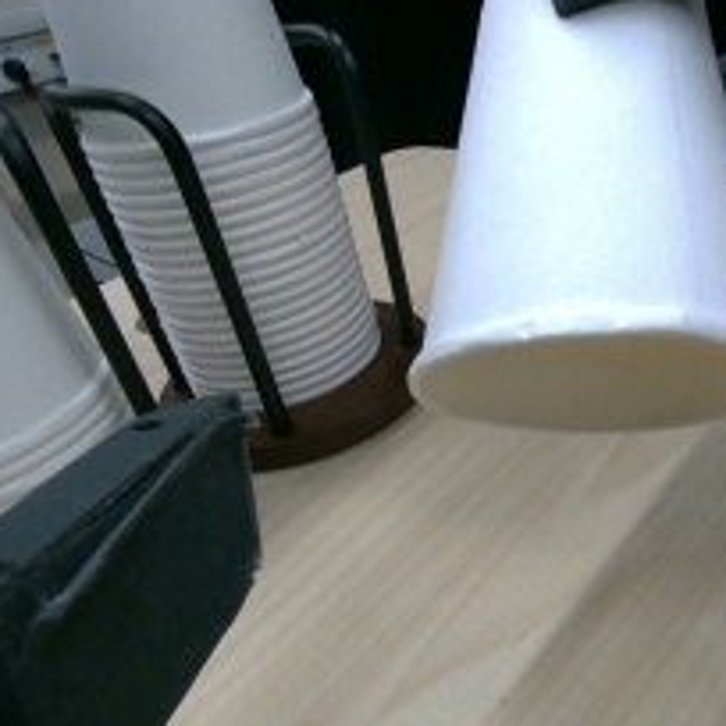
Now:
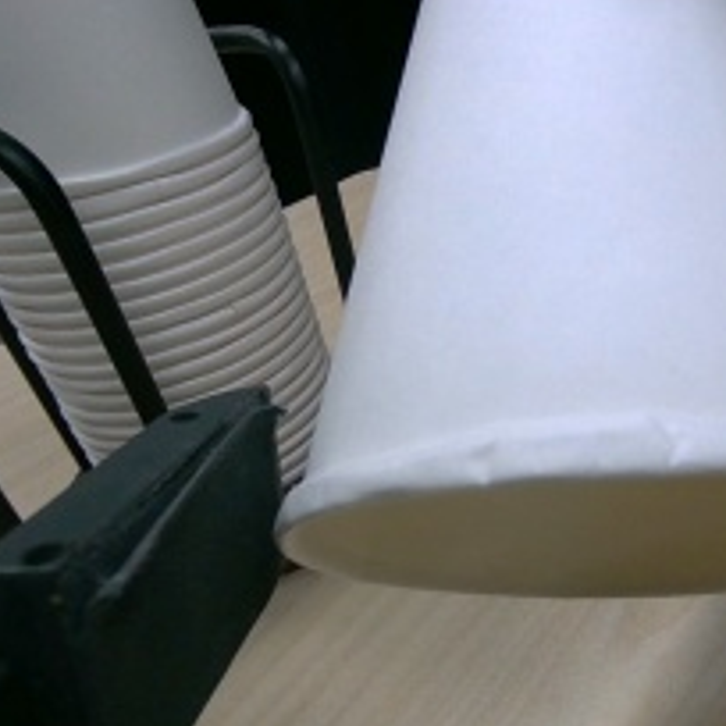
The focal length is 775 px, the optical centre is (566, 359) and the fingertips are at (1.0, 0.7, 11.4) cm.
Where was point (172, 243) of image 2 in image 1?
[257, 189]
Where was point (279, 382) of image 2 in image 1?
[333, 303]
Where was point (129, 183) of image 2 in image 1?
[229, 142]
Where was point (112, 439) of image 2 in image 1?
[204, 344]
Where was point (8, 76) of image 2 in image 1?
[143, 58]
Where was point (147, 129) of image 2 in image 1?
[240, 102]
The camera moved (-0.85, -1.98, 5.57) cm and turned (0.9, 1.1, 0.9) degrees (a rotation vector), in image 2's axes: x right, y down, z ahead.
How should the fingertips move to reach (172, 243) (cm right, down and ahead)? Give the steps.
In image 1: (257, 189)
Lens distortion: small
With the camera's turn undone = (257, 189) rotated by (-0.9, -1.1, -0.9) degrees = (238, 205)
Shift in x = 238 - 172 = 66 px
Pixels from centre = 238 - 566 = -328 px
Depth = (focal length * move right - pixels from centre * move ahead) / shift = (775 * (-0.85) - (-328) * 5.57) / 66 = (-658.75 - (-1826.96)) / 66 = 1168.21 / 66 = 17.7 cm
Right of the camera = (x - centre x) * depth / focal length = (172 - 566) * 17.7 / 775 = -9.0 cm
Down from the camera = (y - centre y) * depth / focal length = (243 - 359) * 17.7 / 775 = -2.6 cm
Offset = (right, down, depth) - fingertips = (-9.0, -2.6, 17.7) - (1.0, 0.7, 11.4) = (-10.0, -3.3, 6.3) cm
Between the fingers? no
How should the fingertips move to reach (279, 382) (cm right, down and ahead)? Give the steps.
In image 1: (333, 303)
Lens distortion: small
With the camera's turn undone = (333, 303) rotated by (-0.9, -1.1, -0.9) degrees = (316, 319)
Shift in y = 319 - 382 = -63 px
Pixels from centre = 319 - 359 = -40 px
Depth = (focal length * move down - pixels from centre * move ahead) / shift = (775 * (-1.98) - (-40) * 5.57) / (-63) = (-1534.5 - (-222.8)) / (-63) = -1311.7 / (-63) = 20.8 cm
Right of the camera = (x - centre x) * depth / focal length = (279 - 566) * 20.8 / 775 = -7.7 cm
Down from the camera = (y - centre y) * depth / focal length = (382 - 359) * 20.8 / 775 = 0.6 cm
Offset = (right, down, depth) - fingertips = (-7.7, 0.6, 20.8) - (1.0, 0.7, 11.4) = (-8.7, -0.1, 9.4) cm
Between the fingers? no
